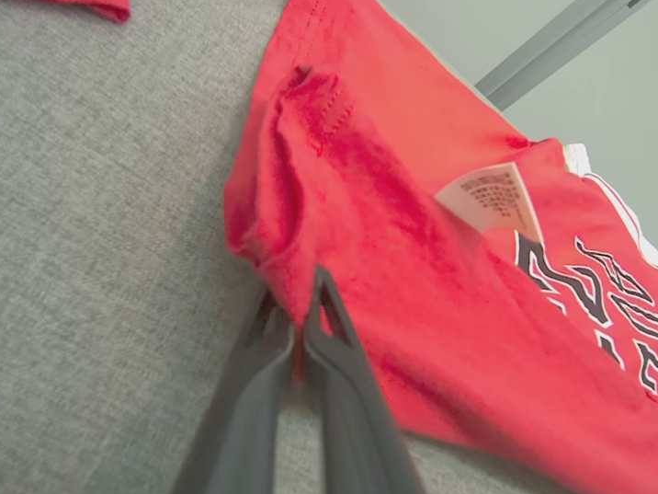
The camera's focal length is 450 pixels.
Estimate how far point (73, 327) lies from the garment at (431, 325) in the physical scene. [centimetres]
10.6 centimetres

Tell me: point (73, 327) or the garment at (431, 325), which is nearer the camera?
point (73, 327)

Where along the depth axis is point (128, 478), counting from the camera (centimetres)?
8.7 centimetres

How much distance separates the camera from point (538, 171) (centimetres)?
26.5 centimetres

From where this photo was taken, how far away is point (189, 384) (centimetres)?
10.3 centimetres

Please identify which of point (203, 263) and point (84, 465) is nearest the camera.
point (84, 465)

